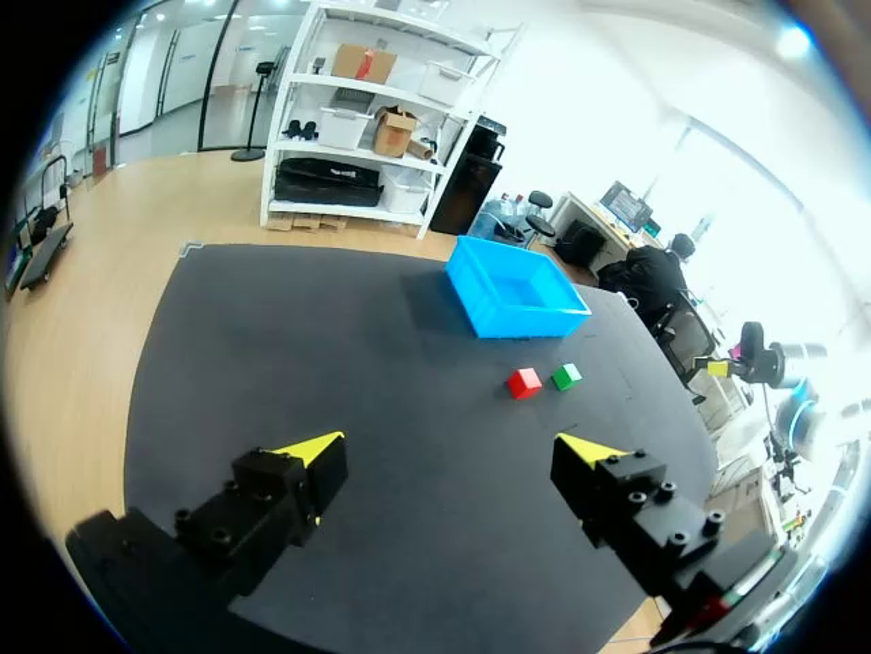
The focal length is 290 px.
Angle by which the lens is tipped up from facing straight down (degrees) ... 48 deg
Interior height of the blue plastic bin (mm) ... 66 millimetres
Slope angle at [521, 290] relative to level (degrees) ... 3 deg
